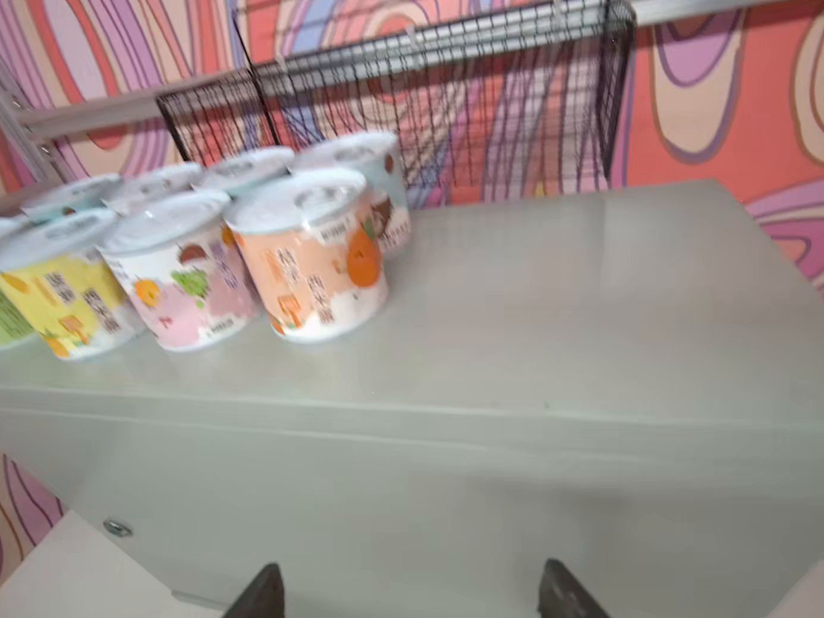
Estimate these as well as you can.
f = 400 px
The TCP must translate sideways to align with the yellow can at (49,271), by 19 cm left.
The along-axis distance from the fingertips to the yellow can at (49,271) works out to 16 cm.
